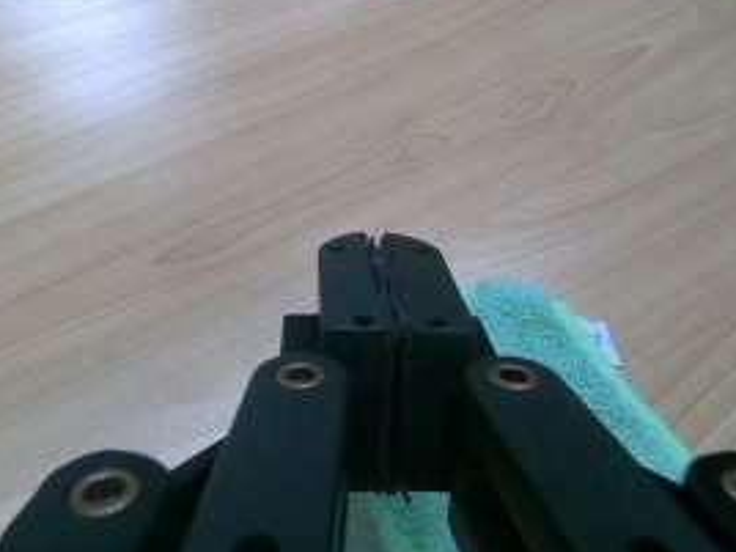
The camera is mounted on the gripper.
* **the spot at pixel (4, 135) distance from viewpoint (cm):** 25.2
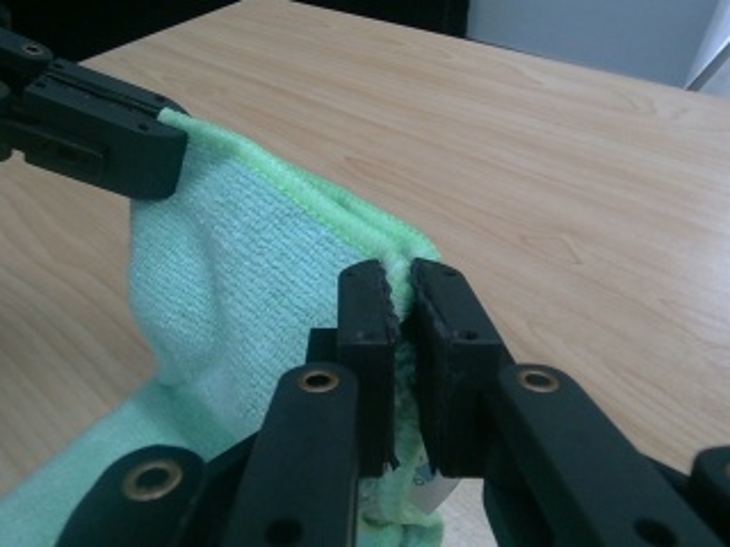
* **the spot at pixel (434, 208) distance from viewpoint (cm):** 28.0
